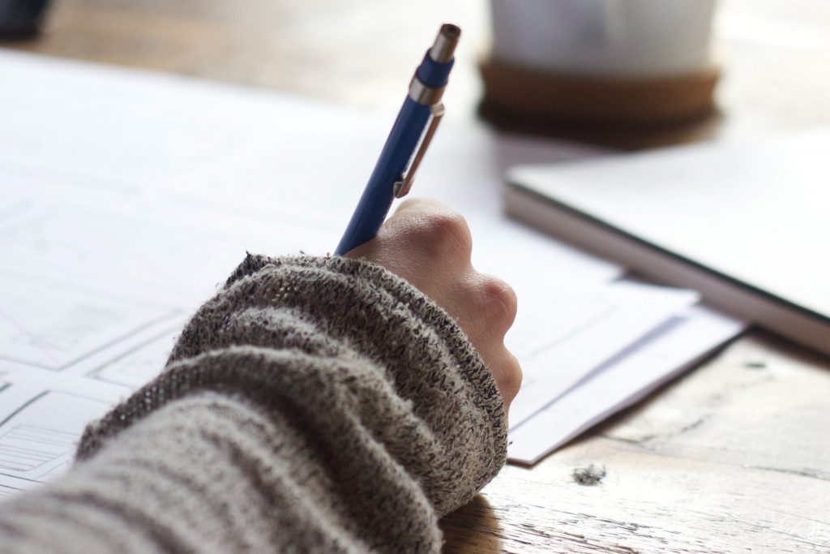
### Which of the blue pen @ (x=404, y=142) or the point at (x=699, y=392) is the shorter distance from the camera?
I'd say the blue pen @ (x=404, y=142).

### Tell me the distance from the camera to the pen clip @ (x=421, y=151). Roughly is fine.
Depth: 49 cm.

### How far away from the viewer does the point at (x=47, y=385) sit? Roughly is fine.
Its depth is about 55 cm.

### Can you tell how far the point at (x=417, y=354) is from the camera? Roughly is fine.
It's roughly 46 cm from the lens.

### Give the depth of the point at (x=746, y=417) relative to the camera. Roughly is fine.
That's 56 cm.

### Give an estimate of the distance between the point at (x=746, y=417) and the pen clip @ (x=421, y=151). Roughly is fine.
Roughly 17 cm in a straight line.

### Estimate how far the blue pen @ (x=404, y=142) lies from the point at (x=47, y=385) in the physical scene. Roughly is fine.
Around 18 cm, point to point.

